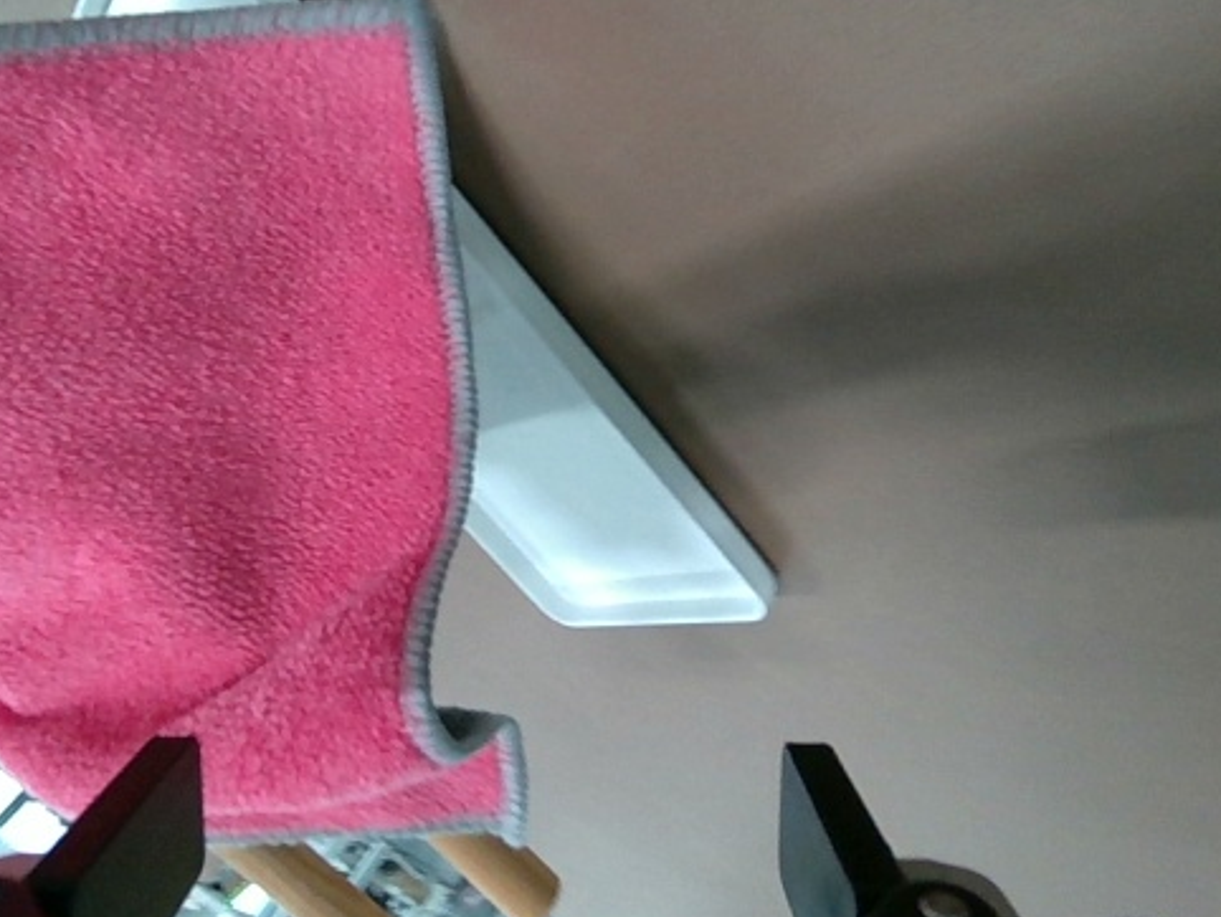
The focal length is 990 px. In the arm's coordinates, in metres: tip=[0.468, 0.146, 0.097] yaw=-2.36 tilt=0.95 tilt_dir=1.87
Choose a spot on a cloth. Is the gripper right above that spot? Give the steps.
Cloth: at (107, 378)
Going straight down, the gripper lands at: (754, 367)
Offset right in the image ≈ -0.099 m
Offset up in the image ≈ 0.022 m
Image right, in the arm's axes = (cos(yaw), sin(yaw)) = (cos(-2.36), sin(-2.36)) = (-0.710, -0.704)
Image up, in the arm's axes = (-sin(yaw), cos(yaw)) = (0.704, -0.710)
Move = offset right × image right + offset up × image up = -0.099 × (-0.710, -0.704) + 0.022 × (0.704, -0.710) = (0.086, 0.054) m
Goal = tip + move = (0.468, 0.146) + (0.086, 0.054) = (0.554, 0.200) m
Length of the move = √(0.086² + 0.054²) = 0.102 m
Lined up (within 0.02 m)? 0.102 ≥ 0.02, so no
